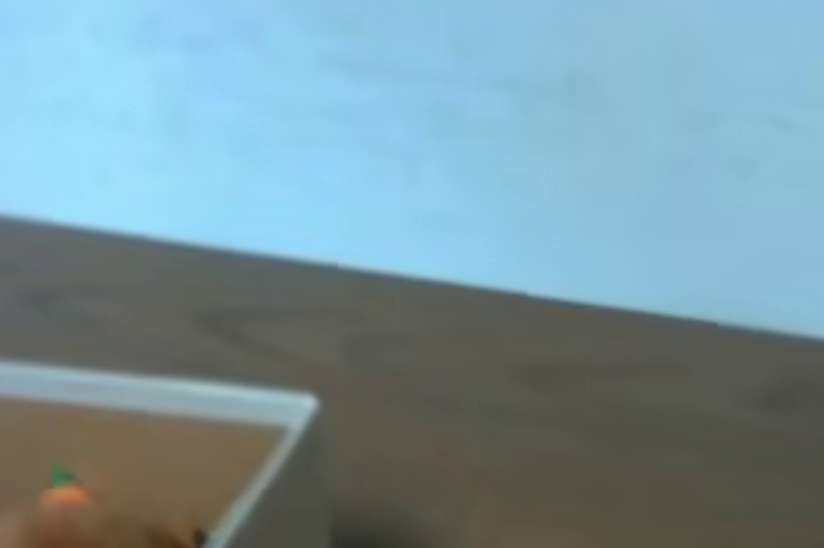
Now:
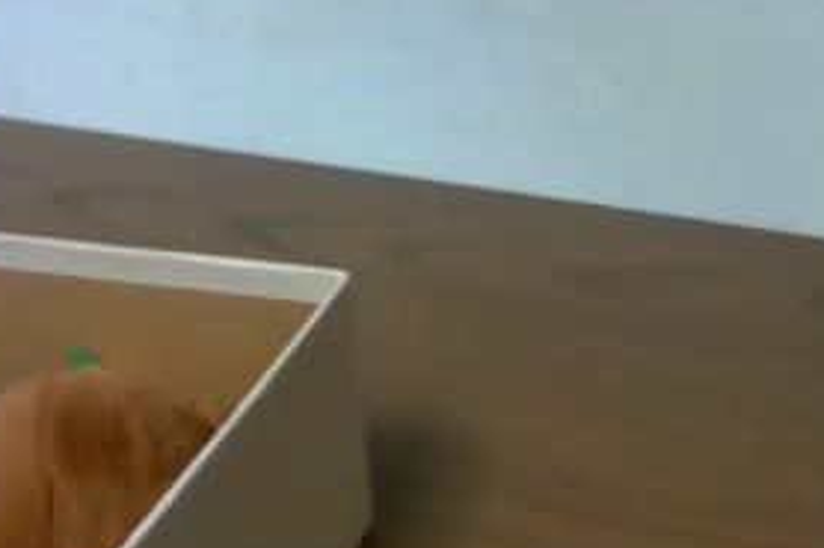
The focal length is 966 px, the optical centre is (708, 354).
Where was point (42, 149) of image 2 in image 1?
[14, 247]
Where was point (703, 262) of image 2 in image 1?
[661, 358]
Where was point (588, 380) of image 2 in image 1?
[547, 481]
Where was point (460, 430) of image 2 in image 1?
[423, 534]
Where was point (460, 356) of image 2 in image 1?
[424, 458]
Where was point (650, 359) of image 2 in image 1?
[608, 459]
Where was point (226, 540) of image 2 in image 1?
out of view
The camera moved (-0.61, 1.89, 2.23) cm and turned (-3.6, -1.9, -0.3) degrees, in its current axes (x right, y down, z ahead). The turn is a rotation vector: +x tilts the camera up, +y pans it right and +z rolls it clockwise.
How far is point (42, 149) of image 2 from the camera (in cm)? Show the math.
Match in image 1: (14, 247)
Lens distortion: too large to triangulate
Depth by eye ≈ 60.3 cm
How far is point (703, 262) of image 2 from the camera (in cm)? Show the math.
Match in image 1: (661, 358)
Lens distortion: small
Corrected for the turn = (661, 358) rotated by (3.6, 1.9, 0.3) degrees = (693, 297)
Parallax in y = 297 - 262 = 35 px
Pixels from centre = 297 - 354 = -57 px
Depth = (focal length × move down - pixels from centre × move ahead) / parallax = (966 × 1.89 - (-57) × 2.23) / 35 = (1825.74 - (-127.11)) / 35 = 1952.85 / 35 = 55.8 cm
